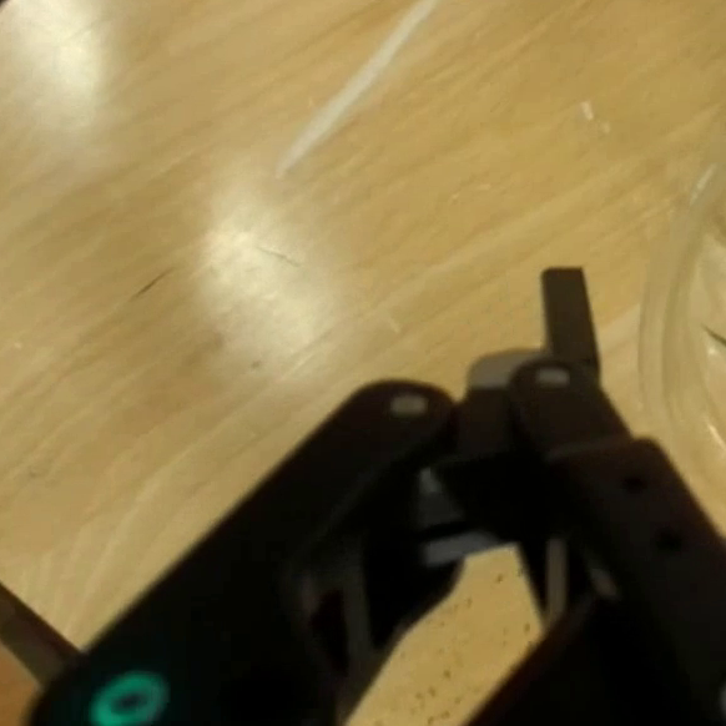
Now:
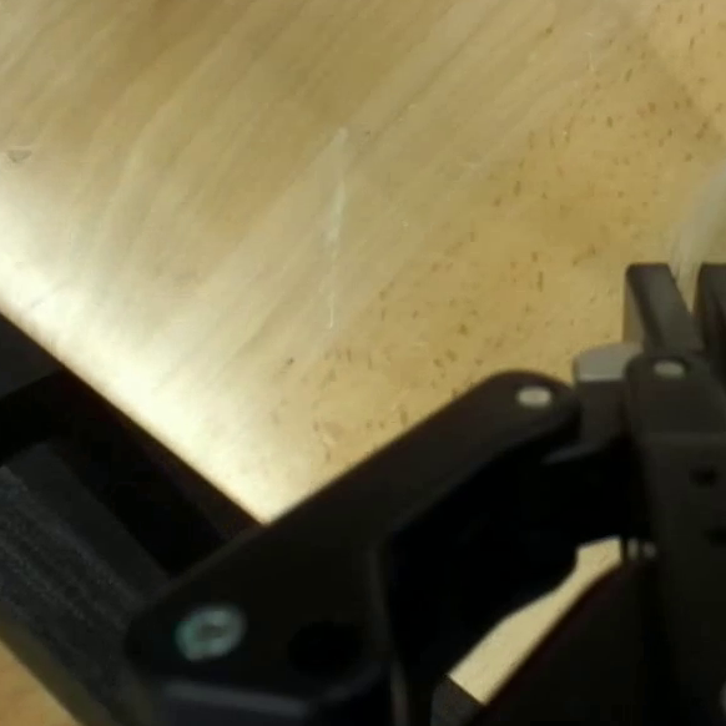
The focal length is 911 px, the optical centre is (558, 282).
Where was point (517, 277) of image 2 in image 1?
[507, 641]
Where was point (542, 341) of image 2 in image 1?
hidden
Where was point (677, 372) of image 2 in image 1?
on the gripper
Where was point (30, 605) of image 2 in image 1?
hidden
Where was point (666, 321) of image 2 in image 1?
on the gripper
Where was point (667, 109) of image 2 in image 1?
hidden
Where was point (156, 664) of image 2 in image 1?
on the gripper
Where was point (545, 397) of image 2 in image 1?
on the gripper
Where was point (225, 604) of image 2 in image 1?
on the gripper
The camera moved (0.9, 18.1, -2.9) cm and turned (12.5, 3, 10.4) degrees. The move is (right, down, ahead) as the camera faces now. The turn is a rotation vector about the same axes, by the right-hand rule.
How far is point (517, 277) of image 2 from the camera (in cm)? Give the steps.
Same point in image 1: (507, 641)
Lens distortion: small
Corrected for the turn = (507, 641) rotated by (-12.5, -3, -10.4) degrees = (543, 906)
Parallax in y = 906 - 277 = 629 px
Pixels from centre = 906 - 282 = 624 px
Depth = (focal length · move down - pixels from centre · move ahead) / parallax = (911 · 18.1 - 624 · (-2.9)) / 629 = (16489.1 - (-1809.6)) / 629 = 18298.7 / 629 = 29.1 cm
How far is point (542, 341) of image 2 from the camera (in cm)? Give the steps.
Same point in image 1: hidden, so can't triangulate
Estimated depth ≈ 29.4 cm
